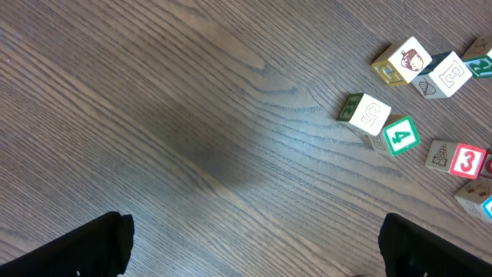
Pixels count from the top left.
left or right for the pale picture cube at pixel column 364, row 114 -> Right
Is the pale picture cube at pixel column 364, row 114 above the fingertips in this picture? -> Yes
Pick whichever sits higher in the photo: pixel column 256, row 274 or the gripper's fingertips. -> The gripper's fingertips
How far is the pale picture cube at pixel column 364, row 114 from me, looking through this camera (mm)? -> 225 mm
